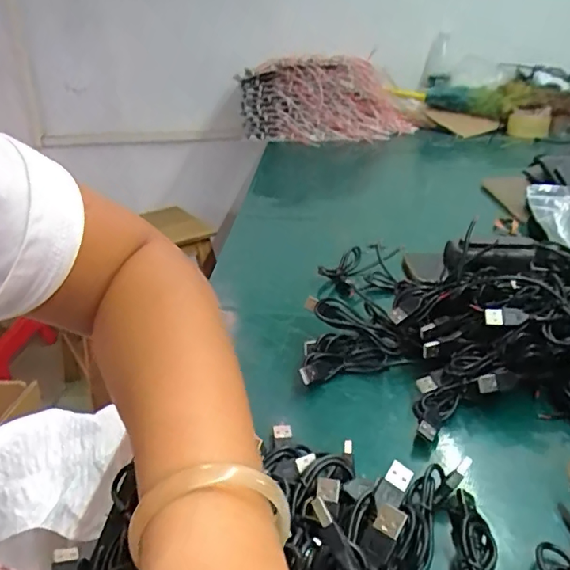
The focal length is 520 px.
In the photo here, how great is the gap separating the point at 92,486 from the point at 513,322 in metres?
0.508

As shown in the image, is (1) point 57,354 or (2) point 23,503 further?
(1) point 57,354

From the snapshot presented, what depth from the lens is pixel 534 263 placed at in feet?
1.514

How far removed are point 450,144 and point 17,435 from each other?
1.064 m

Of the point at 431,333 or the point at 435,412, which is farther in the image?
the point at 431,333

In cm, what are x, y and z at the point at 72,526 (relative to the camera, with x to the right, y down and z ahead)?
(-24.1, 27.4, 59.0)

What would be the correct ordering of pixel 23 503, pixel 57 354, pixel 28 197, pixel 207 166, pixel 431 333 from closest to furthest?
pixel 28 197 < pixel 431 333 < pixel 23 503 < pixel 207 166 < pixel 57 354

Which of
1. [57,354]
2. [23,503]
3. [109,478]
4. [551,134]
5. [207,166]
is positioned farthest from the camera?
[57,354]

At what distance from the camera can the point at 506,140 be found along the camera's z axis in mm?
1248

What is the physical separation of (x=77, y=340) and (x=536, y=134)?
50.06 inches

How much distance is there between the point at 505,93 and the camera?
4.532ft

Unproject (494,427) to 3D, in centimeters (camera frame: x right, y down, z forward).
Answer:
(15.7, 10.7, 38.9)

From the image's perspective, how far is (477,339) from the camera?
0.414 metres

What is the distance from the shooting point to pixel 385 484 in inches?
10.55

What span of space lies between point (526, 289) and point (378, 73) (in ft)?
3.169

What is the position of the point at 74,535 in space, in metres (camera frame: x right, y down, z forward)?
(-0.239, 0.284, 0.589)

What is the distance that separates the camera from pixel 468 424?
0.393 metres

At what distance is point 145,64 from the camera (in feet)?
4.702

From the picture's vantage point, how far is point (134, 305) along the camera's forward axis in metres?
0.265

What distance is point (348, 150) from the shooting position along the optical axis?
122.8 cm

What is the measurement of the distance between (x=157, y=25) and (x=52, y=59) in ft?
0.973

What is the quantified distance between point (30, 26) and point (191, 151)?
517 millimetres

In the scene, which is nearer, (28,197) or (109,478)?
(28,197)
